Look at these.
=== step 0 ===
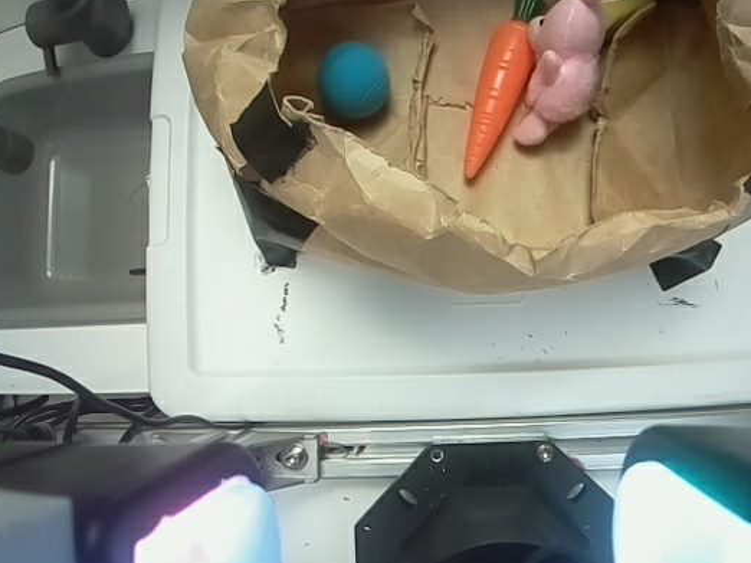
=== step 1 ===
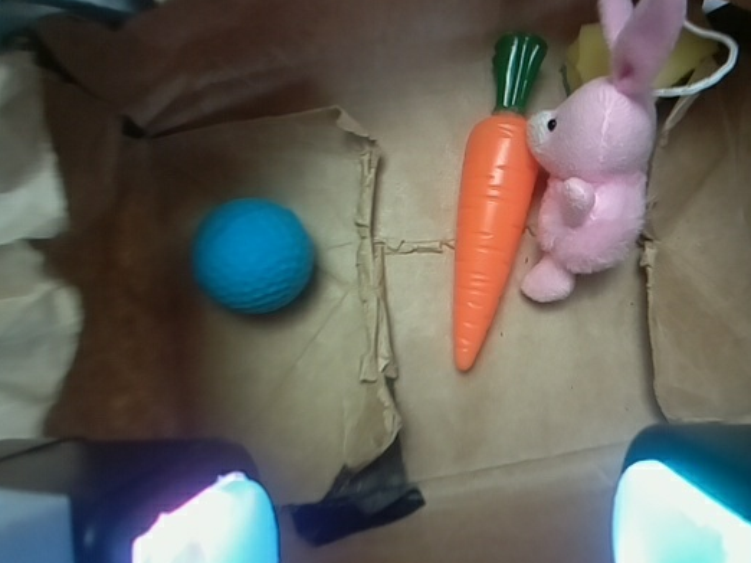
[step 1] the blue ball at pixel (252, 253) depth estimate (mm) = 156
